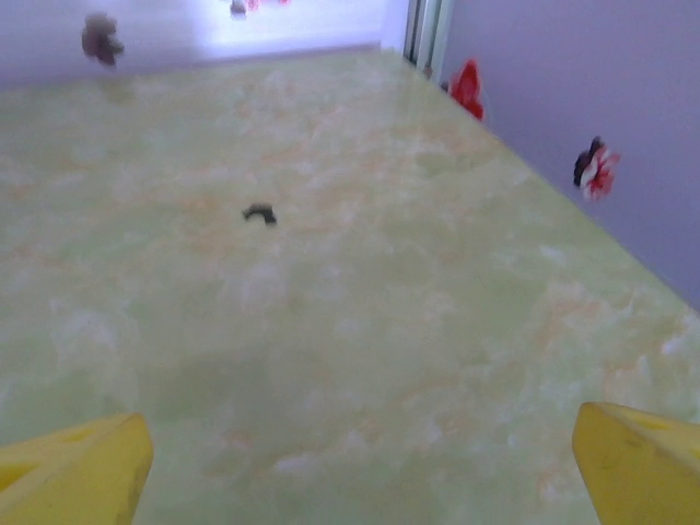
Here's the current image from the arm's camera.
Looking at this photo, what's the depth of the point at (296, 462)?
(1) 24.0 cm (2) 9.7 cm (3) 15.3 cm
(3) 15.3 cm
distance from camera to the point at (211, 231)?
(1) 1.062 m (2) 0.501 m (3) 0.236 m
(3) 0.236 m
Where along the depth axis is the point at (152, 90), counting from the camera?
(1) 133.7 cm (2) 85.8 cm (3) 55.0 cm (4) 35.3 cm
(4) 35.3 cm
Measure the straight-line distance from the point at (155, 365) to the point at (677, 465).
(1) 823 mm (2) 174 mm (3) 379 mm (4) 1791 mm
(2) 174 mm
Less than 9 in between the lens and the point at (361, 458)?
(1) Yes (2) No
(1) Yes
